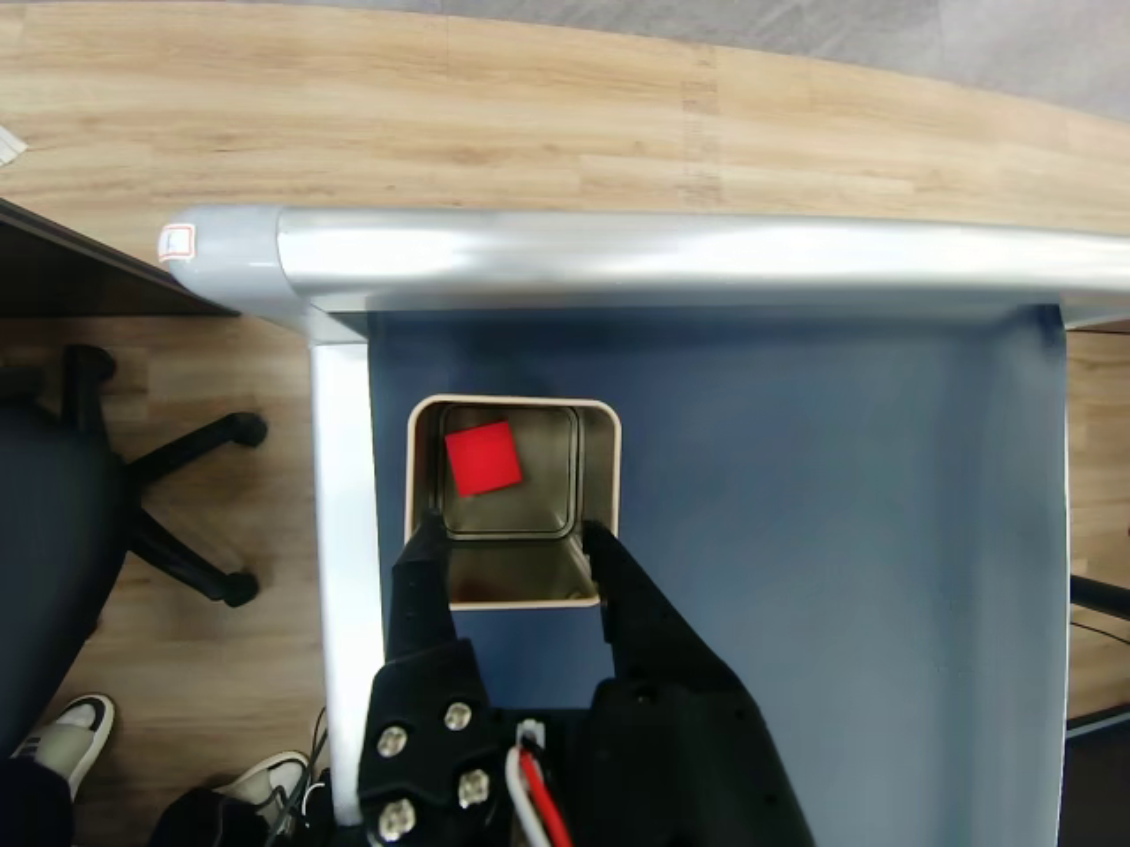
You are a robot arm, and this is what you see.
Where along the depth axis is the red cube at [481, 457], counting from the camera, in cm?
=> Roughly 21.9 centimeters from the viewpoint.
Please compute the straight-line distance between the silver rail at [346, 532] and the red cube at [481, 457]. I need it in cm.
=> Just about 8.0 centimeters.
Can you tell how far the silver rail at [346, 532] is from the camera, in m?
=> 0.224 meters from the camera.
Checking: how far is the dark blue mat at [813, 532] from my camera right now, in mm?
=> I'd say 271 millimeters.
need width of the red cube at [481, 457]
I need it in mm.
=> Best guess: 34 millimeters.
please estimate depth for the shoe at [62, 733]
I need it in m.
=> The camera is 0.710 meters from the shoe at [62, 733].
